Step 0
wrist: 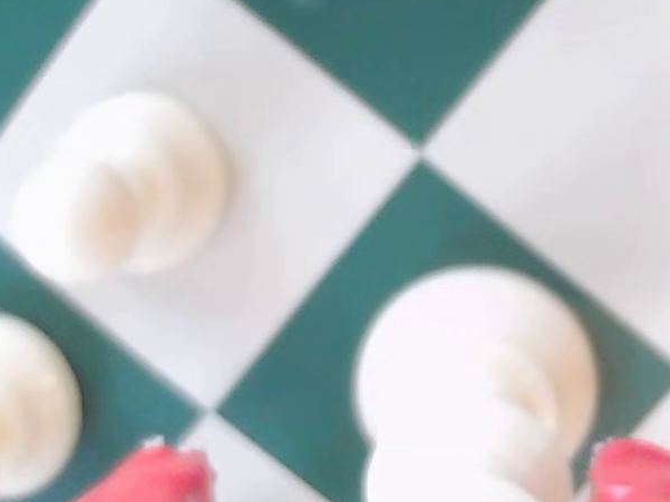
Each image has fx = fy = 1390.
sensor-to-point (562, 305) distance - 0.14m
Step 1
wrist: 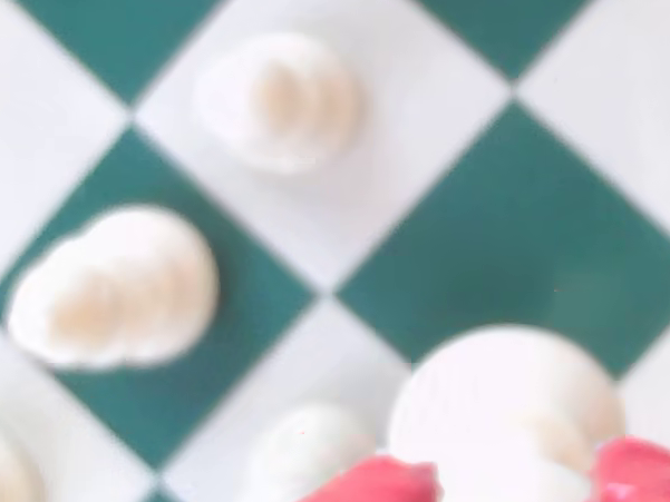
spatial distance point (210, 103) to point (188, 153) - 0.03m
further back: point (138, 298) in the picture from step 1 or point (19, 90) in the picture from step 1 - Point (19, 90) in the picture from step 1
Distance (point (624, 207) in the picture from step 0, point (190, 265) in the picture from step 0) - 0.05m
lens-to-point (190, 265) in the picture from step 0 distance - 0.15m
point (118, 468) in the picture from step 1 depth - 0.19m
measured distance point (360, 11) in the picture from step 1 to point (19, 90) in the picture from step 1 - 0.05m
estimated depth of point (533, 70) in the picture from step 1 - 0.18m
